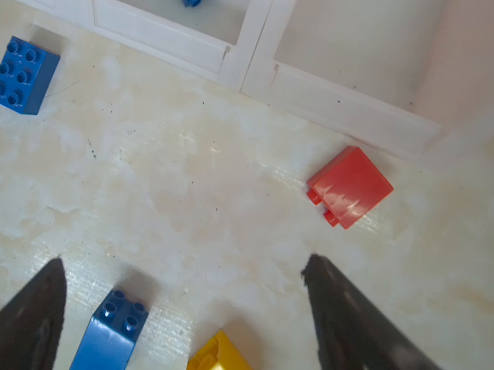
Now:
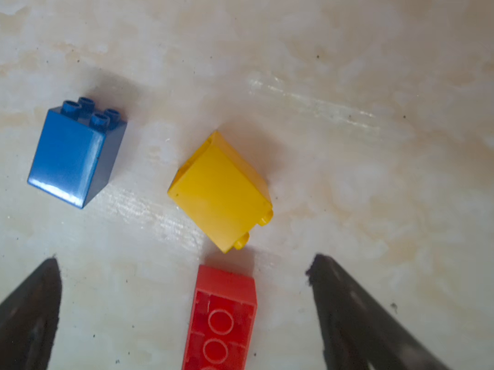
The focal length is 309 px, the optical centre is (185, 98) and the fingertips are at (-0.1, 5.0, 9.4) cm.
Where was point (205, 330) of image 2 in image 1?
out of view
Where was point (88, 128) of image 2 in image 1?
[122, 336]
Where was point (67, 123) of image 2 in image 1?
[105, 332]
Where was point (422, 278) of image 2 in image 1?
out of view
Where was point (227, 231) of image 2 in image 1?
out of view
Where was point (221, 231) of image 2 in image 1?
out of view
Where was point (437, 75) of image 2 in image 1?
[392, 303]
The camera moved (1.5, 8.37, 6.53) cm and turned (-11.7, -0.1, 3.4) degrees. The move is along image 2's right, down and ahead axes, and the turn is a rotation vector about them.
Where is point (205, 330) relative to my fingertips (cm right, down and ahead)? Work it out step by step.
Match in image 1: out of view, so can't triangulate
Estimated depth: about 16.5 cm
Right of the camera: about 1.0 cm
Down from the camera: about 11.6 cm
Offset = (right, down, depth) - fingertips = (1.0, 11.6, 16.5) - (-0.1, 5.0, 9.4) = (1.1, 6.6, 7.1) cm
Would the fingertips close on that exact spot? no
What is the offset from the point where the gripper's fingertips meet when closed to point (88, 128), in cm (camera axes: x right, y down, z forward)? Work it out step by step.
Match in image 1: (122, 336)
Lens distortion: small, but non-square pixels can throw off triangulation
Estimated depth: about 14.8 cm
Right of the camera = (x - centre x) * depth / focal length = (88 - 185) * 14.8 / 309 = -4.6 cm
Down from the camera = (y - centre y) * depth / focal length = (128 - 98) * 14.8 / 309 = 1.4 cm
Offset = (right, down, depth) - fingertips = (-4.6, 1.4, 14.8) - (-0.1, 5.0, 9.4) = (-4.5, -3.6, 5.4) cm
Would the fingertips close on that exact spot? no
